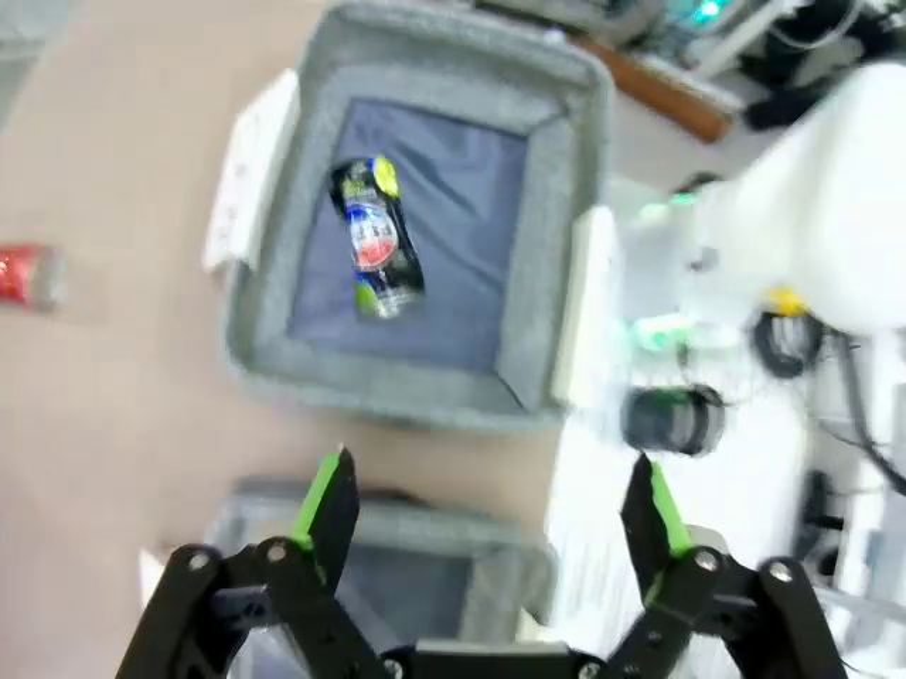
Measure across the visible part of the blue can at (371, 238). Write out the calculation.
Physical span ≈ 3.9 cm
Edge pixels: (352, 244), (407, 230)
Span in the image = √((407 − 352)² + (244 − 230)²) = 57 px
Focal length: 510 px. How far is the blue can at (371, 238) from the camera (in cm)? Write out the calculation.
Distance from the camera = focal length × physical span ÷ span in the image = 510 × 3.9 ÷ 57 = 34.9 cm
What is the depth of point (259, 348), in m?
0.339
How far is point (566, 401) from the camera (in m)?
0.311
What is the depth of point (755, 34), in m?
1.160
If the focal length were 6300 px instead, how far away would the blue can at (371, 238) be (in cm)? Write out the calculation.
Distance from the camera = focal length × physical span ÷ span in the image = 6300 × 3.9 ÷ 57 = 431.1 cm
